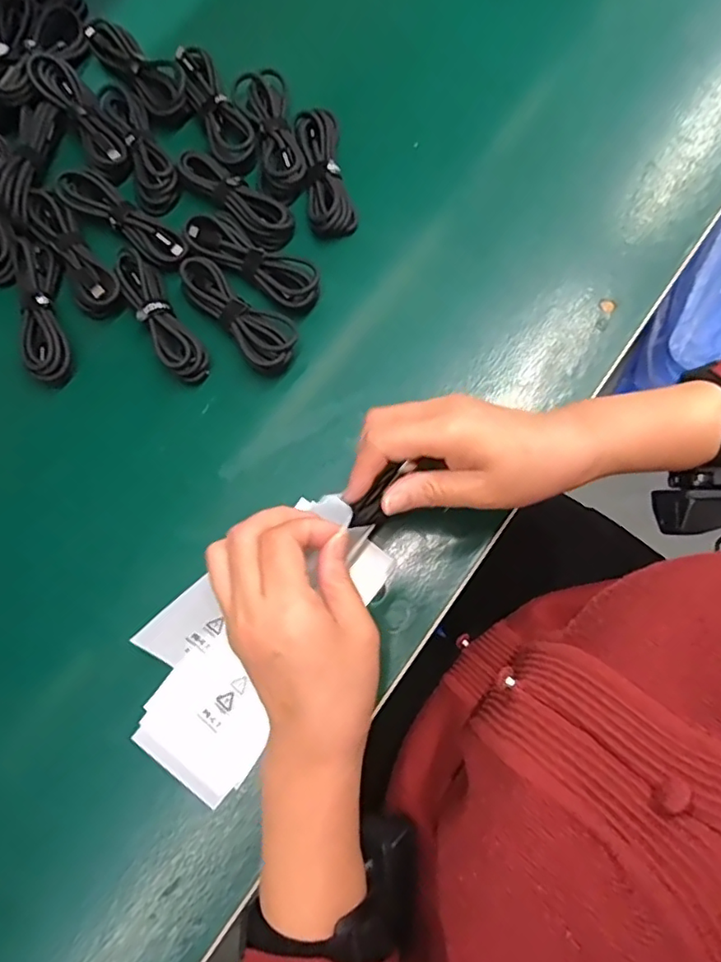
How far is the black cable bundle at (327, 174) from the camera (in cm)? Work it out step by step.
Edges: (309, 110), (337, 238)
Physical size ≈ 10.1 cm
Size in pixels = √((337 − 309)² + (238 − 110)²) = 131 px
Focal length ≈ 580 px
Depth = focal length × physical size ÷ size in pixels = 580 × 10.1 ÷ 131 = 44.7 cm
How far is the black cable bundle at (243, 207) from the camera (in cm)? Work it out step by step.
Edges: (178, 163), (290, 238)
Physical size ≈ 10.2 cm
Size in pixels = √((290 − 178)² + (238 − 163)²) = 135 px
Depth = focal length × physical size ÷ size in pixels = 580 × 10.2 ÷ 135 = 43.8 cm
